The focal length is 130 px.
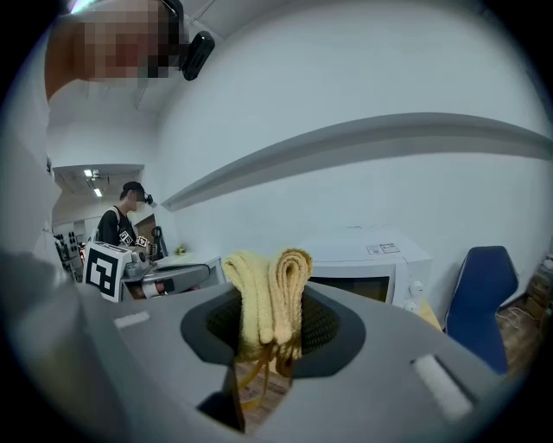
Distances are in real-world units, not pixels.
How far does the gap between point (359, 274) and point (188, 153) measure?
144.7cm

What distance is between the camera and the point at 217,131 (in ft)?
2.633

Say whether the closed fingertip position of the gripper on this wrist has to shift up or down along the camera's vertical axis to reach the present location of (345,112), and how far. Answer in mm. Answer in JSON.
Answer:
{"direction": "up", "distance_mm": 531}

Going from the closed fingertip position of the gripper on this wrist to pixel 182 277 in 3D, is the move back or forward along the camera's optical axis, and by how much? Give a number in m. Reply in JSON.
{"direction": "forward", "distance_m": 0.052}

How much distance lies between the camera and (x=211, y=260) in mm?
1169

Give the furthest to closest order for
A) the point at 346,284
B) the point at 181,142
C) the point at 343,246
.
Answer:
the point at 181,142, the point at 343,246, the point at 346,284

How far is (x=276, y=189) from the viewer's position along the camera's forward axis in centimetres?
85.0

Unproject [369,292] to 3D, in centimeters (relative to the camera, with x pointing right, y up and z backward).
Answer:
(24.0, -19.1, -26.7)

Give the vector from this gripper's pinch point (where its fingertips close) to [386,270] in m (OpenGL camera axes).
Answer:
(0.270, -0.070, -0.137)

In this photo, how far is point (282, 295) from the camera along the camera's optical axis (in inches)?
2.90

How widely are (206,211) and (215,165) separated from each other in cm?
56.6

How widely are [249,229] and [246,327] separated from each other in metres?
0.962

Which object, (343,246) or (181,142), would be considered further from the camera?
(181,142)

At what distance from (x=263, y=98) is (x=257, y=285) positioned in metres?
0.922

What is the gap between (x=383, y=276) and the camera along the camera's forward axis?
0.248 m

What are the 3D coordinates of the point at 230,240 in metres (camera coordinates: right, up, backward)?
(-0.412, -0.194, -1.132)

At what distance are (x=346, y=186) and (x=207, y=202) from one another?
120.3 centimetres

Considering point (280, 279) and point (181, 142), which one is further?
point (181, 142)

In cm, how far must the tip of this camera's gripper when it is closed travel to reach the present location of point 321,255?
34.2

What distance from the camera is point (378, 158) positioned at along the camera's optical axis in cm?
54.9

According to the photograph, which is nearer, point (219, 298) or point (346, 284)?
point (219, 298)

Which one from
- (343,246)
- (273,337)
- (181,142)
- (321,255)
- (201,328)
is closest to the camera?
(201,328)

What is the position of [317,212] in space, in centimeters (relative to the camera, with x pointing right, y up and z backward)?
(24.4, 3.6, -74.7)

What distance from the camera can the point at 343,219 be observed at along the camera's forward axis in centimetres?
68.3

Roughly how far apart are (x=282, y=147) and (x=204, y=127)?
2.385 ft

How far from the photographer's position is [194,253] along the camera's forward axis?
4.726ft

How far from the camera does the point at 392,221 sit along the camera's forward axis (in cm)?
55.7
